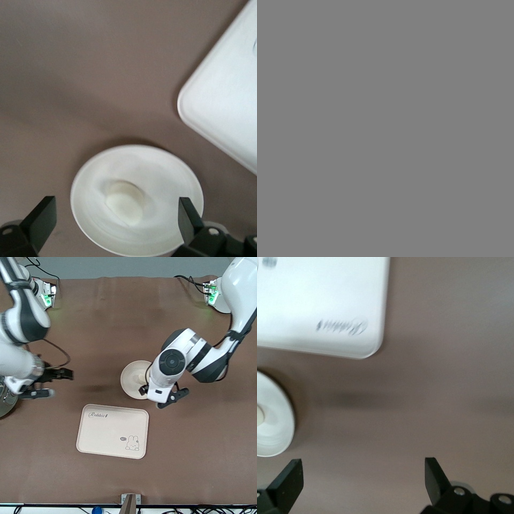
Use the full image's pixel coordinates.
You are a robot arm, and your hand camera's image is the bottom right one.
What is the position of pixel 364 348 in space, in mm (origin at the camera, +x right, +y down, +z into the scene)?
(-35, -61, 340)

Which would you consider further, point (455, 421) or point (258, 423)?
point (258, 423)

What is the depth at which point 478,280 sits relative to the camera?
0.929 feet

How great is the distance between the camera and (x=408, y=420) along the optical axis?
14.44 inches

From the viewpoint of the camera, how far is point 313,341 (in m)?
0.356

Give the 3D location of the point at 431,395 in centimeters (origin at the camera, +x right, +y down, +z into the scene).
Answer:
(7.5, 1.6, 34.4)

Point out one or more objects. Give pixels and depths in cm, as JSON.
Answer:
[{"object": "plate", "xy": [272, 439], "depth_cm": 42.4}, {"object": "tray", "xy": [306, 300], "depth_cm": 33.5}]

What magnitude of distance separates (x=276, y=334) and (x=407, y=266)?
9.92 inches

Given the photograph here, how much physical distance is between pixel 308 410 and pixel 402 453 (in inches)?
7.95

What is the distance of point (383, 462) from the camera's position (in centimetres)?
40.5

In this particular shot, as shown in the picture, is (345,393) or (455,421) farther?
(345,393)

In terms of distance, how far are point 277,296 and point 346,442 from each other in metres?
0.294

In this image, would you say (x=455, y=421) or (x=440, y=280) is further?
(x=455, y=421)

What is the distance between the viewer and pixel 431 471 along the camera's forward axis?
128mm

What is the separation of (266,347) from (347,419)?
20.5 cm

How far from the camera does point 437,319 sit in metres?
0.308

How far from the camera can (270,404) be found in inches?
15.79

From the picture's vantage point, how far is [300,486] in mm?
142
